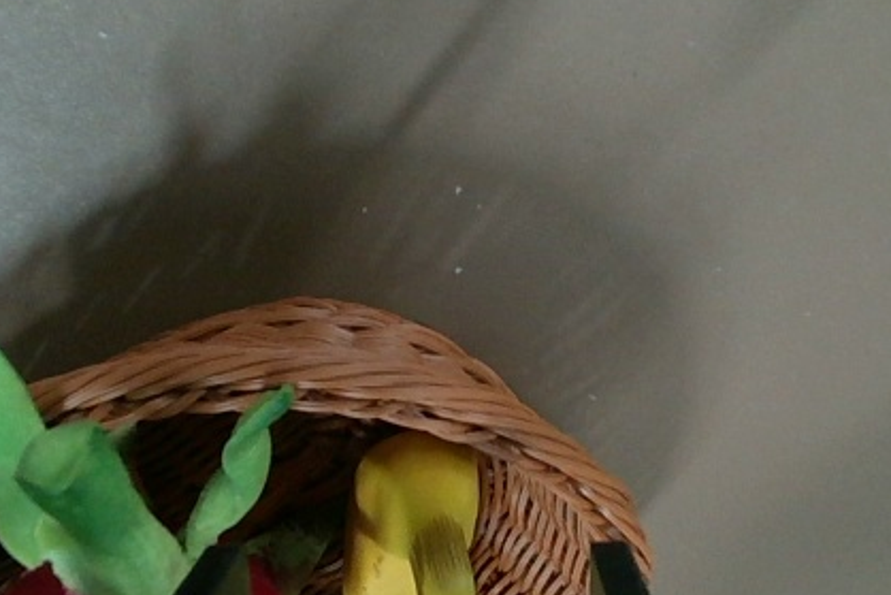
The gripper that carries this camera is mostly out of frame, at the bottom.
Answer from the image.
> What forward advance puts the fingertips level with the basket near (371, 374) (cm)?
4.3
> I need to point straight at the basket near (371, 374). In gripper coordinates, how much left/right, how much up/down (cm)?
left: 1.4; up: 3.1
